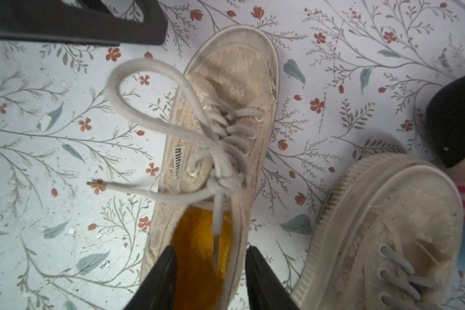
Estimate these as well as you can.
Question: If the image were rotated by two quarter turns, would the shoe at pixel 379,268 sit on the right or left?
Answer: Left

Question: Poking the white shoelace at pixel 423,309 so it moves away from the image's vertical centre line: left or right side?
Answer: Left

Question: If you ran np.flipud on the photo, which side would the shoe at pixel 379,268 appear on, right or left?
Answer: Right

